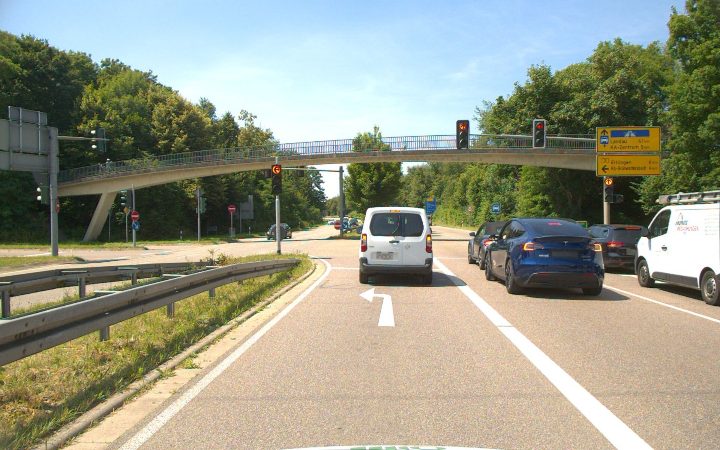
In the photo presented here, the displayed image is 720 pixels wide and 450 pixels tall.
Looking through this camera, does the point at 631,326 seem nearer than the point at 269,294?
Yes

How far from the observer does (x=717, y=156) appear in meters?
29.1

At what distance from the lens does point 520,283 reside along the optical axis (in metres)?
12.5

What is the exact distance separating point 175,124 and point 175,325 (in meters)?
63.3

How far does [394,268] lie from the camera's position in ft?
46.6

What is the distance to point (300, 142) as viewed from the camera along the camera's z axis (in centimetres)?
4737

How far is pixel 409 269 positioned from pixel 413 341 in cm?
652

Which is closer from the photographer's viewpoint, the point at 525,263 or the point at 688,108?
the point at 525,263

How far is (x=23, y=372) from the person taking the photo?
5.16 metres

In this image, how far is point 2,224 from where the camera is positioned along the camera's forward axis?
53.1 m

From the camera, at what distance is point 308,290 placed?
12.9 meters

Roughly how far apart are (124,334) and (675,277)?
36.6 ft

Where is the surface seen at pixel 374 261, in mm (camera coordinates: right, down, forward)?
(213, 913, 14300)

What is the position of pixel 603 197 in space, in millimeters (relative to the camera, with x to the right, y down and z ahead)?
(20280, -1961, 51583)

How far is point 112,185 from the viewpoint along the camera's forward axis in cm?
5439

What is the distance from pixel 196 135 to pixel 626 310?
6345 centimetres

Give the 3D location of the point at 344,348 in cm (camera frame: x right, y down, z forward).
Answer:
(-26, 146, 725)

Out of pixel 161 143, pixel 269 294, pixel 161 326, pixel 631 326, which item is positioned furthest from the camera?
pixel 161 143

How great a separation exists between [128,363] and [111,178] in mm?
52442

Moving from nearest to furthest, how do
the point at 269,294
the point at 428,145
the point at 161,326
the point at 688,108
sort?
1. the point at 161,326
2. the point at 269,294
3. the point at 688,108
4. the point at 428,145

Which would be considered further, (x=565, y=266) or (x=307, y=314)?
(x=565, y=266)

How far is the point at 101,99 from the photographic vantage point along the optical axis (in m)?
65.3

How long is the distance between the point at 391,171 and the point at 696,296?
44.5 metres
